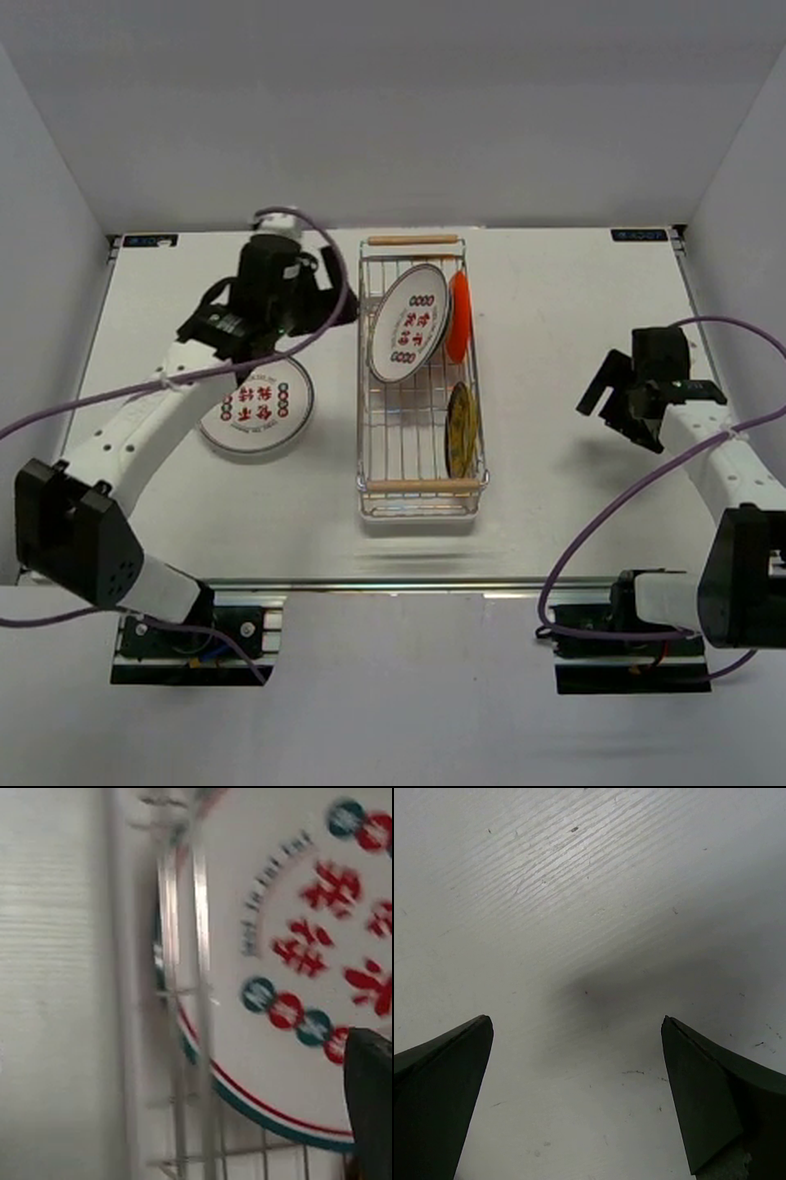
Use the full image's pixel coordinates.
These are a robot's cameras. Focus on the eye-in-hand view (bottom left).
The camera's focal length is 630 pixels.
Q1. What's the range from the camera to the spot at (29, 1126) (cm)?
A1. 35.2 cm.

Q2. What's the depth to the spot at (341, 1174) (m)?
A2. 0.418 m.

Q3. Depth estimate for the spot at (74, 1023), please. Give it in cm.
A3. 36.4 cm.

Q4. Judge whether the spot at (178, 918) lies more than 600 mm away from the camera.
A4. No.

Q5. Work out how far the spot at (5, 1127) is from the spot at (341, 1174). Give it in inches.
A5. 8.6 in.

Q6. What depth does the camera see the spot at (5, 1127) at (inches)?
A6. 13.7 in.

